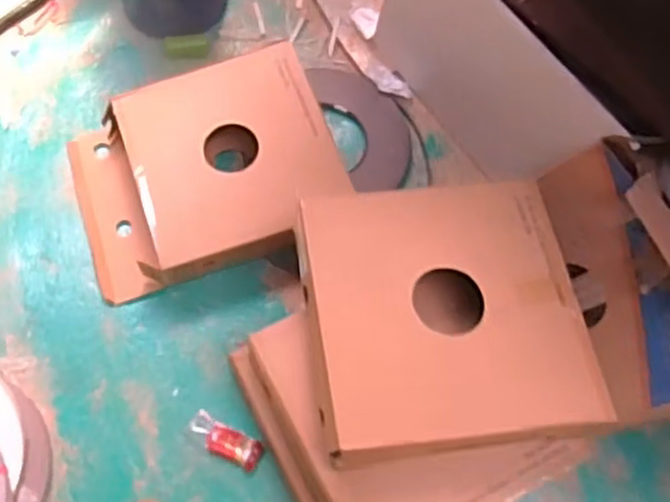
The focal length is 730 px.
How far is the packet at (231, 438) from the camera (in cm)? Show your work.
Edges: (191, 423), (260, 460)
Physical size: about 15.6 cm
Size in pixels = sqrt((260 - 191)^2 + (460 - 423)^2) = 78 px
Distance = focal length * physical size / size in pixels = 730 * 15.6 / 78 = 146.0 cm
